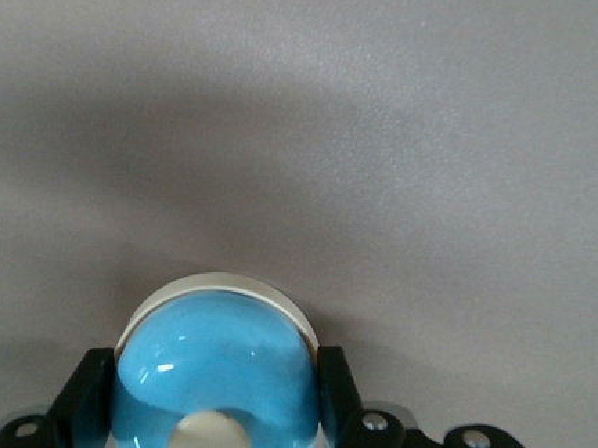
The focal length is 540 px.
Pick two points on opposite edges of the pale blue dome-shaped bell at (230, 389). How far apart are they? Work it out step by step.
Real size ≈ 5.3 cm
Opposite edges: (114, 389), (316, 389)
Apparent size = 316 - 114 = 202 px
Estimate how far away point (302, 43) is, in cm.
15.4
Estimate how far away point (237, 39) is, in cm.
15.4
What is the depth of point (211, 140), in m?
0.16
